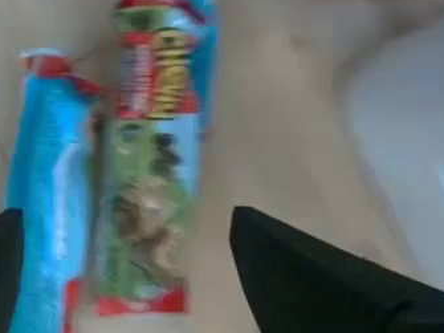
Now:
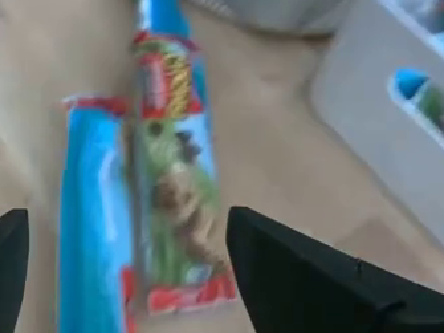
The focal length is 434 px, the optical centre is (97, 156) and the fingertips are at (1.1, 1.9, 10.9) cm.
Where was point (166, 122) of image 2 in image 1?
[144, 123]
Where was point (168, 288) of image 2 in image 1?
[119, 297]
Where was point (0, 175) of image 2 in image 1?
out of view
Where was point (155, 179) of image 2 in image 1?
[120, 189]
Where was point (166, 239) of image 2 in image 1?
[122, 253]
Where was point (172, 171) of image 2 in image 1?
[141, 183]
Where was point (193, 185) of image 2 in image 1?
[164, 200]
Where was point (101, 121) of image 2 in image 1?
[63, 107]
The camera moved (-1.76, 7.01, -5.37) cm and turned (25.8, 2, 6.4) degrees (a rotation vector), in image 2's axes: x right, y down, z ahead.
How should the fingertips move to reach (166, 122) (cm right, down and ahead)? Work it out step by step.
Same point in image 1: (144, 123)
Lens distortion: small
Corrected for the turn = (144, 123) rotated by (-25.8, -2, -6.4) degrees = (139, 321)
Parallax in y = 321 − 122 = 199 px
Pixels from centre = 321 − 156 = 165 px
Depth = (focal length × move down − pixels from centre × move ahead) ÷ parallax = (434 × 7.01 − 165 × (-5.37)) ÷ 199 = (3042.34 − (-886.05)) ÷ 199 = 3928.39 ÷ 199 = 19.7 cm
Right of the camera = (x − centre x) × depth ÷ focal length = (166 − 97) × 19.7 ÷ 434 = 3.1 cm
Down from the camera = (y − centre y) × depth ÷ focal length = (122 − 156) × 19.7 ÷ 434 = -1.5 cm
Offset = (right, down, depth) − fingertips = (3.1, -1.5, 19.7) − (1.1, 1.9, 10.9) = (2.0, -3.4, 8.8) cm
Between the fingers? no
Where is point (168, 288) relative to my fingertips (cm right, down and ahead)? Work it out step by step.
Same point in image 1: (119, 297)
Lens distortion: small
Corrected for the turn = (119, 297) rotated by (-25.8, -2, -6.4) degrees = (142, 567)
Parallax in y = 567 − 288 = 279 px
Pixels from centre = 567 − 156 = 411 px
Depth = (focal length × move down − pixels from centre × move ahead) ÷ parallax = (434 × 7.01 − 411 × (-5.37)) ÷ 279 = (3042.34 − (-2207.07)) ÷ 279 = 5249.41 ÷ 279 = 18.8 cm
Right of the camera = (x − centre x) × depth ÷ focal length = (168 − 97) × 18.8 ÷ 434 = 3.1 cm
Down from the camera = (y − centre y) × depth ÷ focal length = (288 − 156) × 18.8 ÷ 434 = 5.7 cm
Offset = (right, down, depth) − fingertips = (3.1, 5.7, 18.8) − (1.1, 1.9, 10.9) = (2.0, 3.8, 7.9) cm
Between the fingers? no
